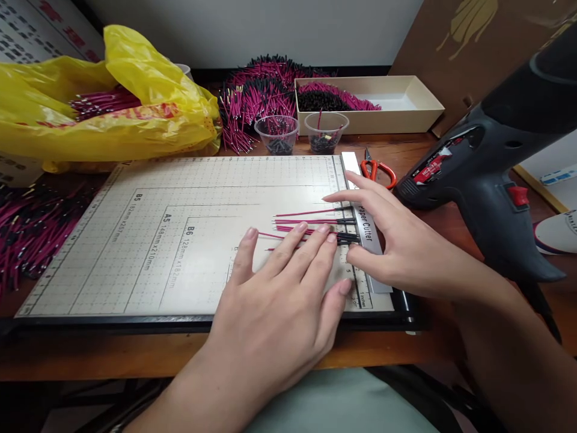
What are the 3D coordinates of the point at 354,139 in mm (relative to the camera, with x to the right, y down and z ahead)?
(122, -187, 337)

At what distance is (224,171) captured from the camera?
249mm

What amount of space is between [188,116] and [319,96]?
0.763 ft

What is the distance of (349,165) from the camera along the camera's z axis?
0.233m

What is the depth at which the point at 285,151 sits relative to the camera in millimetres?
300

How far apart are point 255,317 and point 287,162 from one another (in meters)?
0.223

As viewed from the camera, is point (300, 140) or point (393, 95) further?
point (393, 95)

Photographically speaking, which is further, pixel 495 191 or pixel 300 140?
pixel 300 140

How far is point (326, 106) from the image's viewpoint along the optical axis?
0.331 meters

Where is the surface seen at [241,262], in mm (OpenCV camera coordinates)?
(-36, 48, 148)

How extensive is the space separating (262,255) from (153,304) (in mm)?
106

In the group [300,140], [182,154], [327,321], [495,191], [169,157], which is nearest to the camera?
[327,321]

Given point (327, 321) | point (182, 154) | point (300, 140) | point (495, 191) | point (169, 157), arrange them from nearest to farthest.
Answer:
point (327, 321), point (495, 191), point (169, 157), point (182, 154), point (300, 140)

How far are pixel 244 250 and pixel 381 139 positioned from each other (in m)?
0.354

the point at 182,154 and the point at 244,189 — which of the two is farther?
the point at 182,154

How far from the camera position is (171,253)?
194mm

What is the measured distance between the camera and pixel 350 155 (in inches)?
9.51

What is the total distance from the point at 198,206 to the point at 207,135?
13.5cm

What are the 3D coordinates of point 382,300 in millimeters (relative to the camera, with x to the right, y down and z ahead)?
(81, 96, 156)

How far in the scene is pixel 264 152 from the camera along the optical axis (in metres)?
0.331

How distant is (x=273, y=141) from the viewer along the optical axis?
12.05 inches

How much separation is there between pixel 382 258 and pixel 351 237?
0.054m

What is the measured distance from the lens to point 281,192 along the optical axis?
225mm
